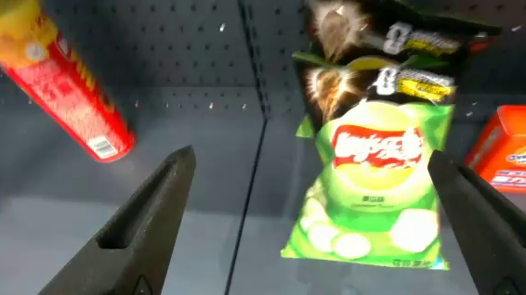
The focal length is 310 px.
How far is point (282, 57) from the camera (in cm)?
37.4
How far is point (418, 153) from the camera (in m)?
0.25
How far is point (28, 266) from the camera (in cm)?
35.3
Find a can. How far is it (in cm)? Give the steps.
Position in the image: (39, 60)
Endpoints: (33, 98), (83, 62)
Span in the image = √((83 - 33)² + (98 - 62)²) = 62 px
Actual span ≈ 6.7 cm
Distance = focal length · actual span / span in the image = 310 · 6.7 / 62 = 33.5 cm
